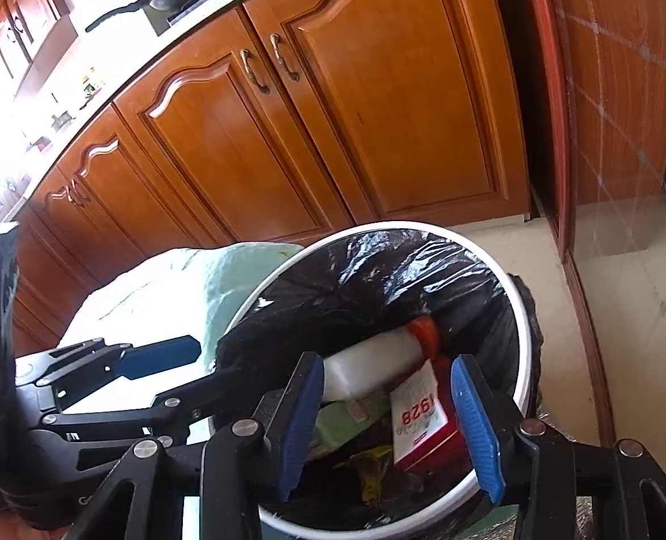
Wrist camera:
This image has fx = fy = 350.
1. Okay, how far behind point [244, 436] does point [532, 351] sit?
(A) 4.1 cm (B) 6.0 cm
(B) 6.0 cm
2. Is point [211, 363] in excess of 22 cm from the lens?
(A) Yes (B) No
(A) Yes
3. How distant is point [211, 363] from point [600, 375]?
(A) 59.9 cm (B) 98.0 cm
(A) 59.9 cm
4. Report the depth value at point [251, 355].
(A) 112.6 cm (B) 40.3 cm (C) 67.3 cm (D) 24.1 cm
(D) 24.1 cm
